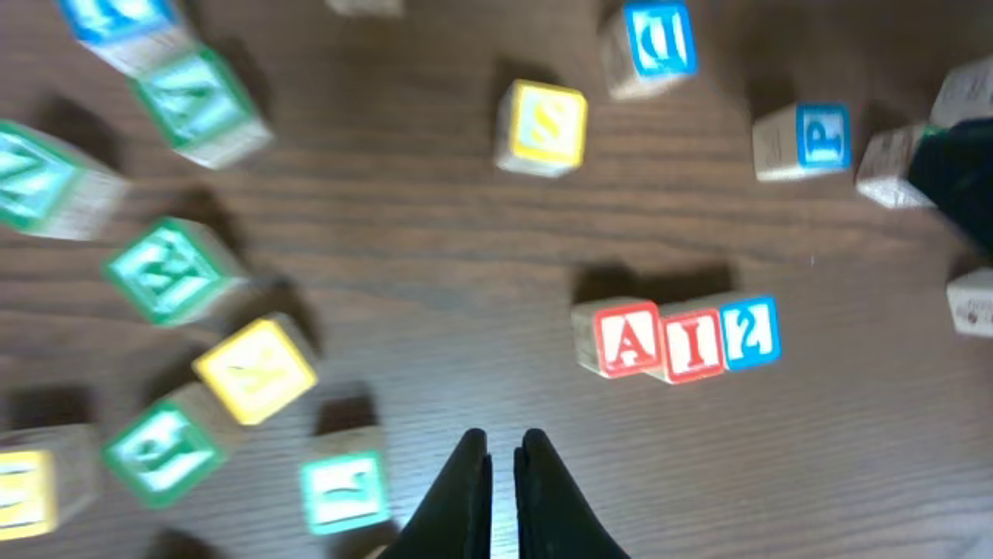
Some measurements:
> When the yellow block at [28, 513] is moved to the blue-framed wooden cube at [646, 38], does it go right or left in the photo?
[A] left [B] right
[B] right
> quick one: in the image, would the green-lettered block at [191, 92] go down or up to get to the yellow block at [28, 513]?
[A] down [B] up
[A] down
> Give the horizontal direction the green-lettered block at [191, 92] has to move in to be centred in the image.
[A] right [B] left
[A] right
> From this view, does the green-lettered block at [191, 92] appear narrower than 53 millimetres?
[A] Yes [B] No
[A] Yes
> Starting at the blue-framed wooden cube at [646, 38] in the picture, would you move down or up to reach the yellow block at [28, 513]?
[A] up [B] down
[B] down
